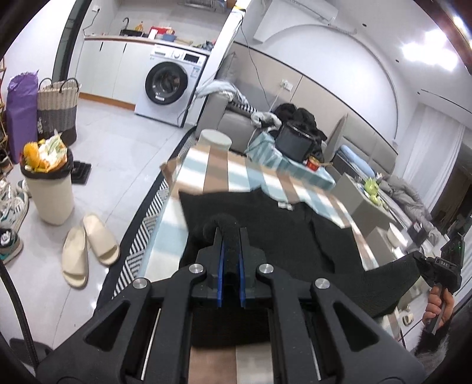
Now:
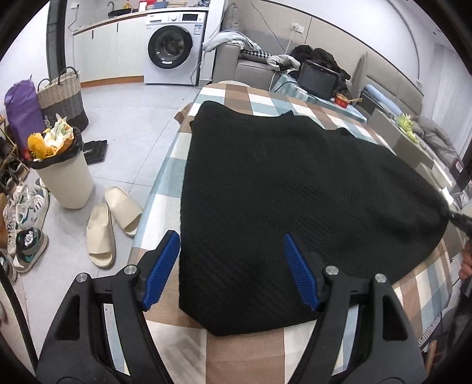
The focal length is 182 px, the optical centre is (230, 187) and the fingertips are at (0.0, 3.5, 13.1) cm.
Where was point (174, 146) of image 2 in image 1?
[164, 209]
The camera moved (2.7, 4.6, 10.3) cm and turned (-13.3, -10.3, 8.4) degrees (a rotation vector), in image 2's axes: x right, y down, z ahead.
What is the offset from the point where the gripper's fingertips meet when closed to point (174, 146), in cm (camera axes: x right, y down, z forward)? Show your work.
In image 1: (164, 209)
Lens distortion: too large to triangulate
Depth by eye ≈ 29.4 cm
Right of the camera ≈ -9.5 cm
Down from the camera ≈ -7.0 cm
Offset = (right, down, depth) - fingertips = (-9.5, -7.0, 29.4) - (0.0, 3.5, 13.1) = (-9.5, -10.5, 16.3) cm
Would the fingertips close on that exact spot? no
